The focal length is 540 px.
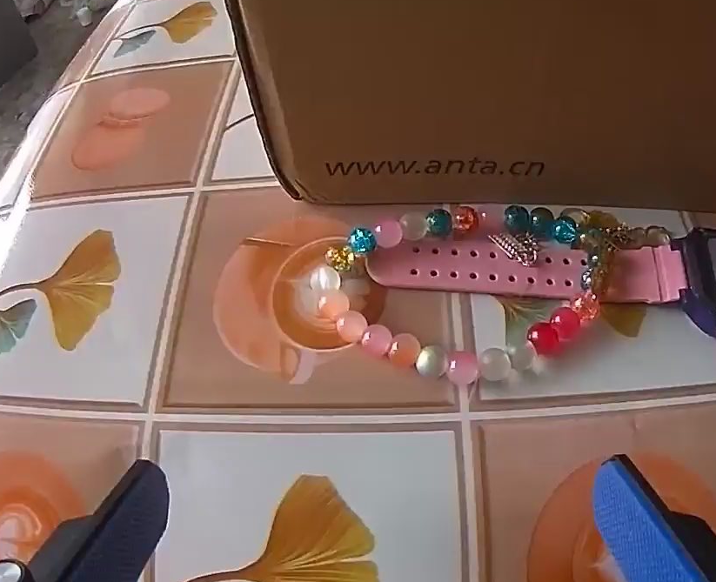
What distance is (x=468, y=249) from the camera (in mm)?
190

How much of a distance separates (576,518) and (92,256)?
20.4 cm

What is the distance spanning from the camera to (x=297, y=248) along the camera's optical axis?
197 mm

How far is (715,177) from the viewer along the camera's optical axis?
0.18m

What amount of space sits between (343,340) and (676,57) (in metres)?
0.14

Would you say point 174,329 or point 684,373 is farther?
point 174,329

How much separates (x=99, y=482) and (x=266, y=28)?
0.15 m

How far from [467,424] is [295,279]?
0.257 ft

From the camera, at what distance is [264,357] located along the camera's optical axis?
0.17 metres

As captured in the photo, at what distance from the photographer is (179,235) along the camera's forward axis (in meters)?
0.21

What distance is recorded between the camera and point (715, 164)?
17.5 cm

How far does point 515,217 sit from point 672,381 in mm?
81

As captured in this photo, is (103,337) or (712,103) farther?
(103,337)

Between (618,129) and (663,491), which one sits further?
(618,129)

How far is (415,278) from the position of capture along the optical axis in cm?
18.5

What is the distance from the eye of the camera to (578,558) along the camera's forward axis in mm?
131

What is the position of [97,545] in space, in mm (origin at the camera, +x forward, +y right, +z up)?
(77, -46, -43)

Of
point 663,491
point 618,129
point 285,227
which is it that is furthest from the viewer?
point 285,227

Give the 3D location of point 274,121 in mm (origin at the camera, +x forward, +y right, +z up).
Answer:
(170, -28, 56)

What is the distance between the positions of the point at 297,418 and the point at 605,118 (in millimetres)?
142

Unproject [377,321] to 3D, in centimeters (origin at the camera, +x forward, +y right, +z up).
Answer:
(17.9, 0.6, -1.0)

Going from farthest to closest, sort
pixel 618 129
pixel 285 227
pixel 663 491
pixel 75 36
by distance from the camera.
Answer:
pixel 75 36 > pixel 285 227 > pixel 618 129 > pixel 663 491

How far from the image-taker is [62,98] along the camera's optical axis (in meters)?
0.27
